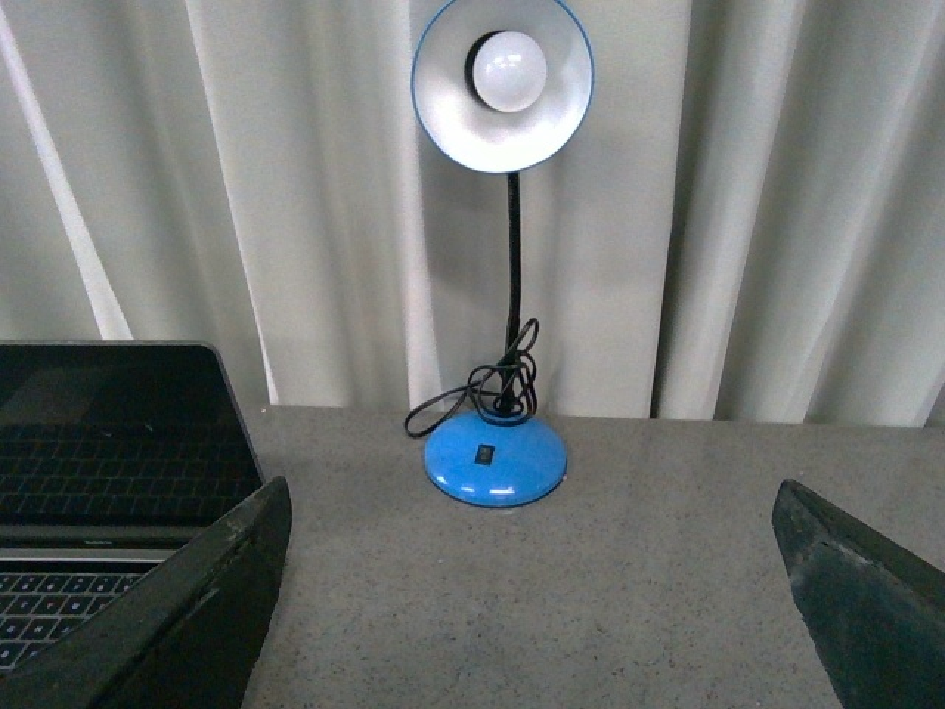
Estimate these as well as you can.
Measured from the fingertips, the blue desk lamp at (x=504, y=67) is 35 centimeters away.
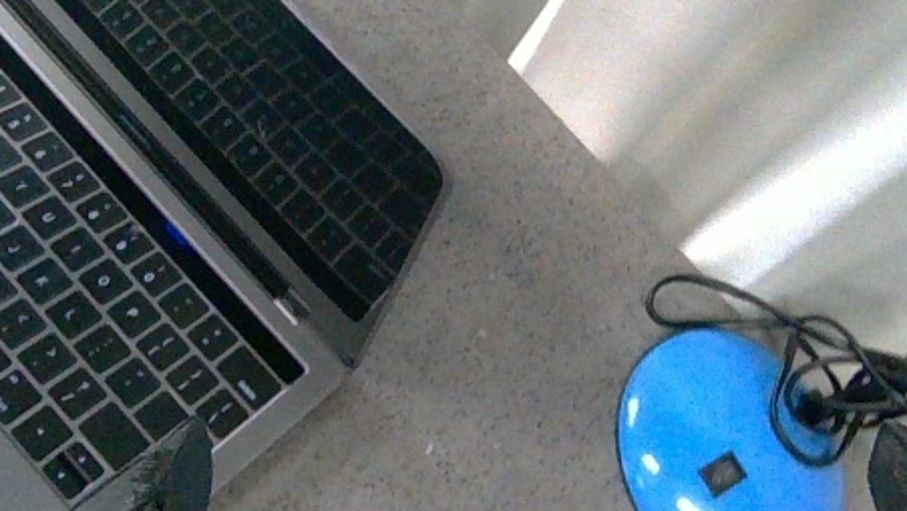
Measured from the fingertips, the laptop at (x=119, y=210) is 31 centimeters away.
